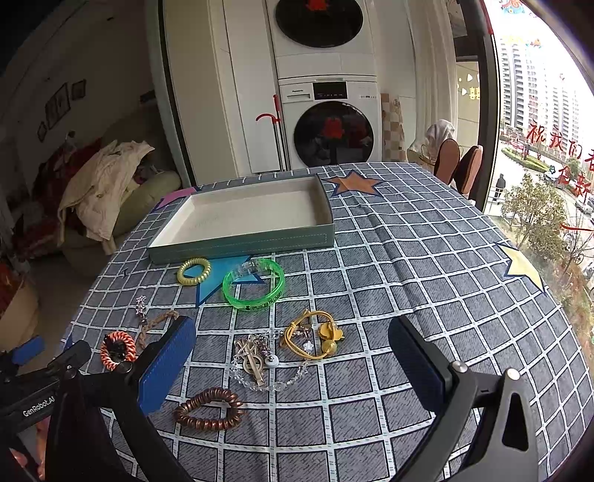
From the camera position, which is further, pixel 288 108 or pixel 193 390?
pixel 288 108

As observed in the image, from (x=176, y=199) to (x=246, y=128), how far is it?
94.9 cm

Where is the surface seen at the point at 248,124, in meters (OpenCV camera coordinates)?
(-0.264, -0.806, 1.253)

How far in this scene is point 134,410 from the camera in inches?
1.65

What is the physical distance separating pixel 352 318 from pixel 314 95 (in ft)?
4.328

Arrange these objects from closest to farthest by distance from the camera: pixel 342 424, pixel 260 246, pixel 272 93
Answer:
pixel 342 424, pixel 260 246, pixel 272 93

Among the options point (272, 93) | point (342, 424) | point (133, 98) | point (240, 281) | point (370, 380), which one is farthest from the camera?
point (133, 98)

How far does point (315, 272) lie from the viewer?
27.5cm

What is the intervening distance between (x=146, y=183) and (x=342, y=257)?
1148 millimetres

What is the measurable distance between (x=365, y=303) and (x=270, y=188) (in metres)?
0.333

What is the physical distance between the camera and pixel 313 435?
13.2 centimetres

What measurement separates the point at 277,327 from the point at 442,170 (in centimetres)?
99.5

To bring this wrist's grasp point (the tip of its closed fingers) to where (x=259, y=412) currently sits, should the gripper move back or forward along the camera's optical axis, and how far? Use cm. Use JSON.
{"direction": "forward", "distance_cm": 2.3}

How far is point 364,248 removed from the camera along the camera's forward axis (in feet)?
0.985

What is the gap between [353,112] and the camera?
3.732 feet

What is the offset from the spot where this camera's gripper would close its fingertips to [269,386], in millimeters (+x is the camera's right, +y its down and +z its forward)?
(-19, 76, 39)

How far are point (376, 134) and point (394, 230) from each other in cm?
119.9

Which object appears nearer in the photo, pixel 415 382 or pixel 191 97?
pixel 415 382

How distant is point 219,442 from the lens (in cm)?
13.0

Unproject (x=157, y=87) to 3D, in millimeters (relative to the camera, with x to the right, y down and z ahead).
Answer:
(-719, -897, 828)

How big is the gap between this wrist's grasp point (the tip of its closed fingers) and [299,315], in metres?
0.105

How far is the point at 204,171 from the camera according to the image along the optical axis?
1.150 meters

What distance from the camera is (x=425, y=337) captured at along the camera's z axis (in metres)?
0.181

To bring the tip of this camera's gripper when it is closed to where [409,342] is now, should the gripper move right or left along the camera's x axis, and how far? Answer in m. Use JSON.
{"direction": "right", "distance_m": 0.048}

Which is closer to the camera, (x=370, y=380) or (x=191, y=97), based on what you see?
(x=370, y=380)

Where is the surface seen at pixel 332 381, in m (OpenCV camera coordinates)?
(0.035, 0.108, 0.168)

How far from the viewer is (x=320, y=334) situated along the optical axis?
203 millimetres
